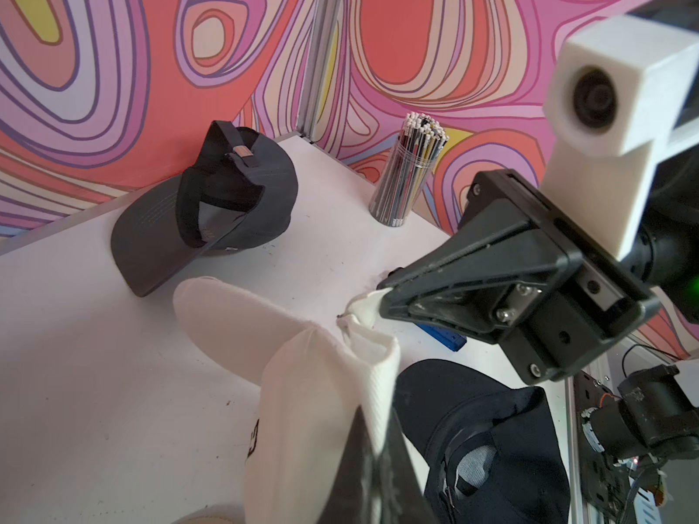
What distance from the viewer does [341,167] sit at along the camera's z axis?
68.6 centimetres

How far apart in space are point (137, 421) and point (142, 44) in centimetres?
41.9

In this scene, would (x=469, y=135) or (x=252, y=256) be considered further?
(x=469, y=135)

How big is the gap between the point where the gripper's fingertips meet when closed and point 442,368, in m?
0.292

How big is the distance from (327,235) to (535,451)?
15.94 inches

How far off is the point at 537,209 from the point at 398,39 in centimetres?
58.0

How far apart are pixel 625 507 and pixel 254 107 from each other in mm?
837

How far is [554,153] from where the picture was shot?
135 millimetres

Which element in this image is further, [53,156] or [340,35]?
[340,35]

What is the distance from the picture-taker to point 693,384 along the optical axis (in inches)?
12.21

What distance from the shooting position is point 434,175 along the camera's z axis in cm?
66.6

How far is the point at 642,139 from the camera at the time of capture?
87 mm

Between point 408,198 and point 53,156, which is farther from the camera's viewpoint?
point 408,198

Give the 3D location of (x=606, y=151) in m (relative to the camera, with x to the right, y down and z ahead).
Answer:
(0.087, -0.035, 0.092)

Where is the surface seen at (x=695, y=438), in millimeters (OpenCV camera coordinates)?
(403, 192, 312)

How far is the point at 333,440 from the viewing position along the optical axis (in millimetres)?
94

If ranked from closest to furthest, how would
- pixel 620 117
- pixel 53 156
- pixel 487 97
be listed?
pixel 620 117 < pixel 53 156 < pixel 487 97

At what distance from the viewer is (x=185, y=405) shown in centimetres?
31.1

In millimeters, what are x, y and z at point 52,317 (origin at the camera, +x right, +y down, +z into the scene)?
(-306, 53, 331)

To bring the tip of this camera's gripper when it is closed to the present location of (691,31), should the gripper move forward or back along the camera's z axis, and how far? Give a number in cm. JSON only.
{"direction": "back", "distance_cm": 2.1}

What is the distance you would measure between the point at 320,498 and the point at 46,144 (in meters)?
0.485

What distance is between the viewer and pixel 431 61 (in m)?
0.557

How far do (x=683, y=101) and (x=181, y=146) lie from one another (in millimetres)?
598

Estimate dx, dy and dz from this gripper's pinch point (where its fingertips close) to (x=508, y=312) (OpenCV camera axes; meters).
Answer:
(0.075, -0.025, 0.050)

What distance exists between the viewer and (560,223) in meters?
0.138

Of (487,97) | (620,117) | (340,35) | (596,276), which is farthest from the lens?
(340,35)

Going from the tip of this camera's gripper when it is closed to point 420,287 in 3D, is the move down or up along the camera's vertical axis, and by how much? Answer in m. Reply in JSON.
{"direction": "up", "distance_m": 0.038}
